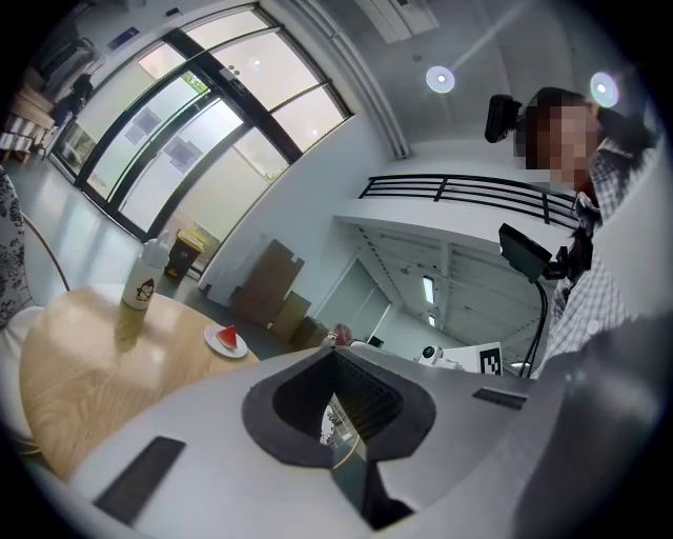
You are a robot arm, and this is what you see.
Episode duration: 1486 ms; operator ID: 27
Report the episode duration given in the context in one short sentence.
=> The episode duration is 1486 ms.
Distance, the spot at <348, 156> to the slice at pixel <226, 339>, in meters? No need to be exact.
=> 3.3
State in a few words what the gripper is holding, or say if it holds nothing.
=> Nothing, it's empty
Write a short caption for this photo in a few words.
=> Gripper beside a round wooden table
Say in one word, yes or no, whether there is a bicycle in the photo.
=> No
